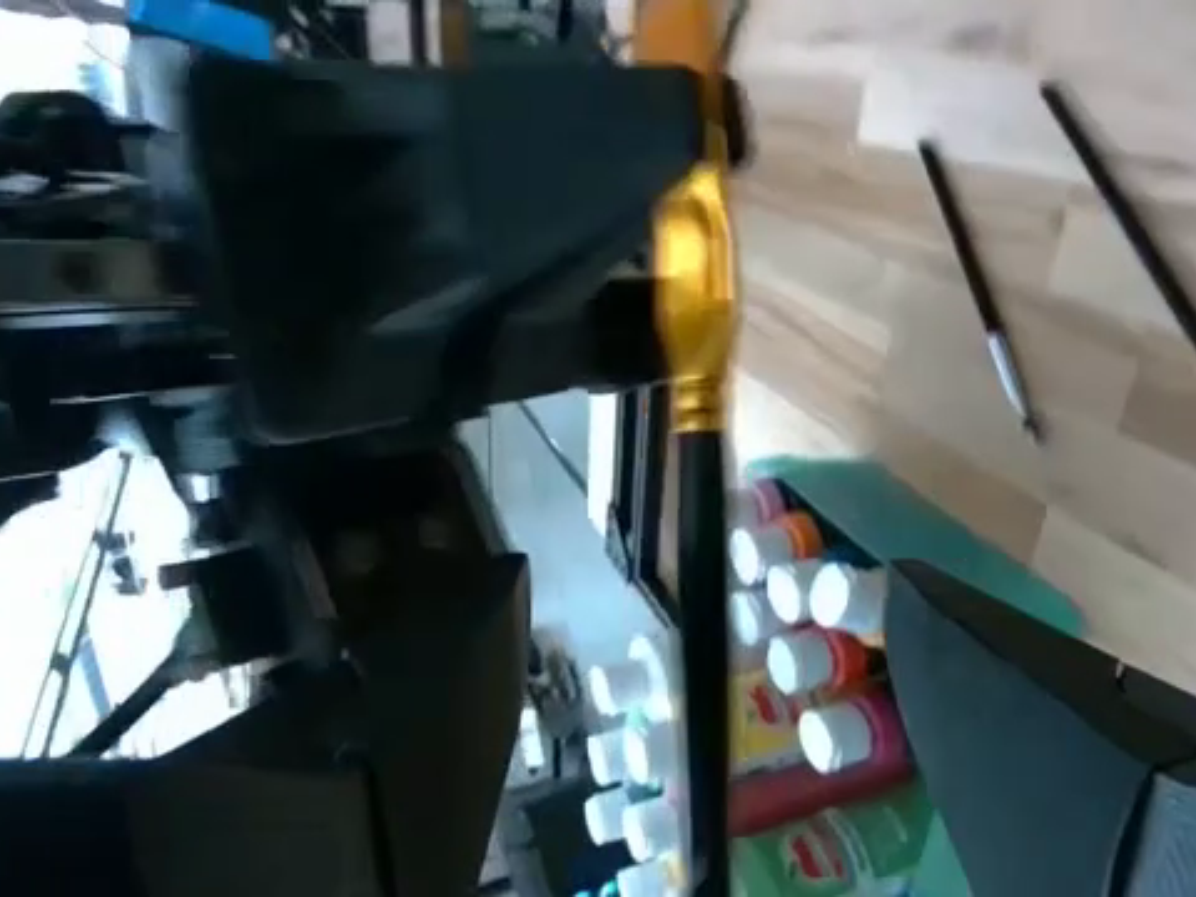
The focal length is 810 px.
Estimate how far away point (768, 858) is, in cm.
38.3
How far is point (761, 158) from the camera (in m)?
0.53
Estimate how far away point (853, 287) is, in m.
0.46
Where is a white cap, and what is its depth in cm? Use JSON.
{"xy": [833, 726], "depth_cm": 36.0}
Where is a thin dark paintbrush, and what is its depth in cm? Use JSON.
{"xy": [1000, 345], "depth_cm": 36.8}
